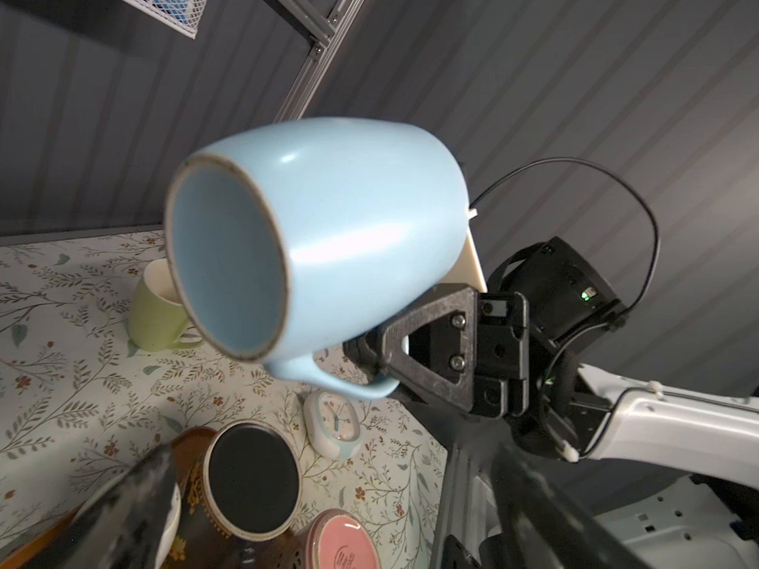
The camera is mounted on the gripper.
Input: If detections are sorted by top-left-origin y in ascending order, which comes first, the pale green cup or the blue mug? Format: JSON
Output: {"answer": "the blue mug"}
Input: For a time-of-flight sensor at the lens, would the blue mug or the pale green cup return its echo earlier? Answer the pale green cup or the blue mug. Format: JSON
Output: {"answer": "the blue mug"}
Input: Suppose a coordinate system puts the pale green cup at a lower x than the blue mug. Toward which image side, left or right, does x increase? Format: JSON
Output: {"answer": "right"}
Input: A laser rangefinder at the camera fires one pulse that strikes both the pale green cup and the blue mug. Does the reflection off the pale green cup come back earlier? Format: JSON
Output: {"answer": "no"}
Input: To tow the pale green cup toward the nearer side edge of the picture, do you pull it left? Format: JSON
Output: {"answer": "yes"}
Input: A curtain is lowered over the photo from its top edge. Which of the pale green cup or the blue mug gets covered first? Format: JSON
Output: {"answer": "the blue mug"}
